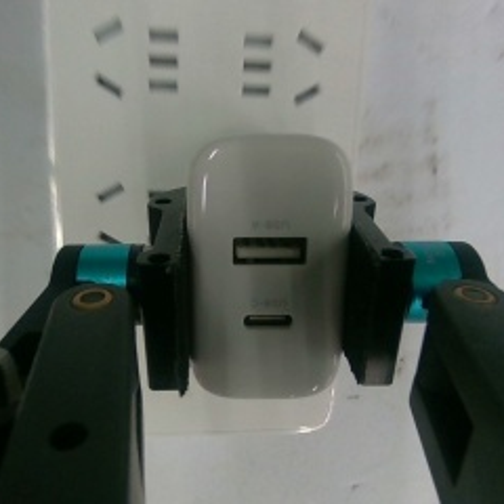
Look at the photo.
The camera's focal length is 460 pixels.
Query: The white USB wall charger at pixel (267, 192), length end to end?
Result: Somewhere around 59 mm.
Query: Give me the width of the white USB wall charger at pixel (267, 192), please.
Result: roughly 33 mm
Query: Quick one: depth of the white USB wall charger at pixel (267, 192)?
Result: Roughly 94 mm.
